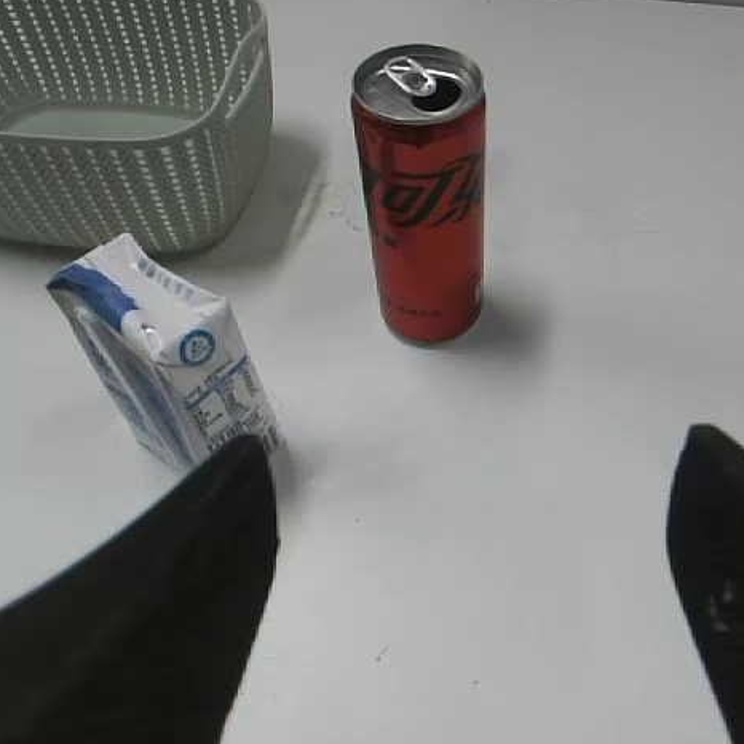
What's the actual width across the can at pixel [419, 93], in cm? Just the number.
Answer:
5.1
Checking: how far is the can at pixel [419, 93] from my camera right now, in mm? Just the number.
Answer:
304
